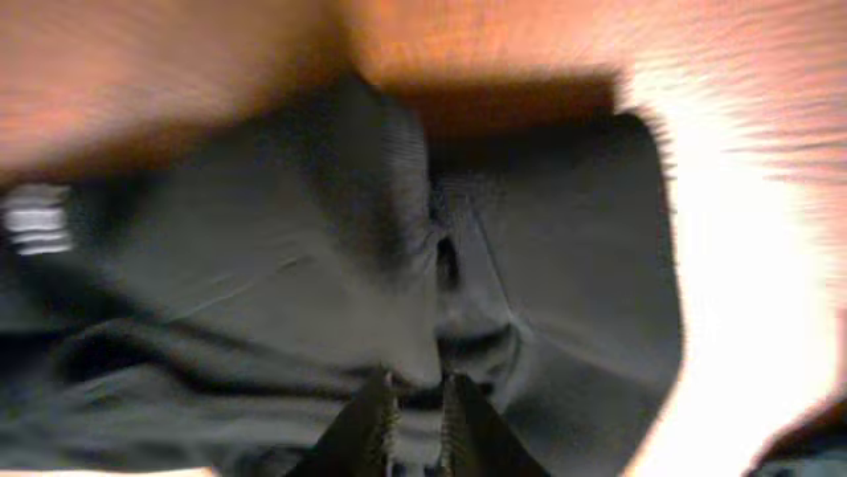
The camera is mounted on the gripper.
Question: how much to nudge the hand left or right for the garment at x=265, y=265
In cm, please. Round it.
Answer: Left: 5 cm.

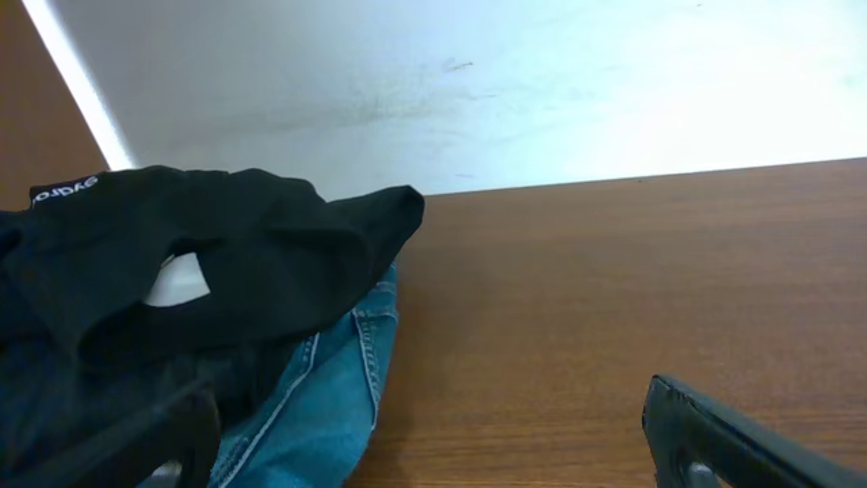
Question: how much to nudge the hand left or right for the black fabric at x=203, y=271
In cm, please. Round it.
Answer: Left: 12 cm.

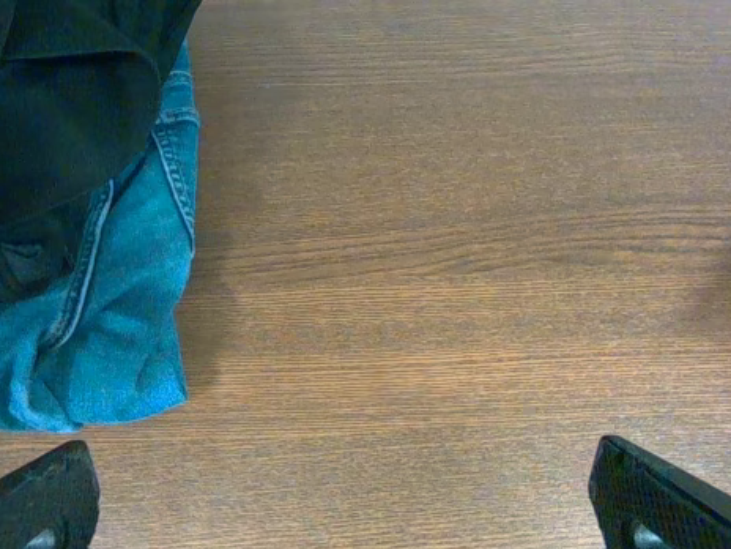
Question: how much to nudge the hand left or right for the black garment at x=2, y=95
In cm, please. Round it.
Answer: Left: 16 cm.

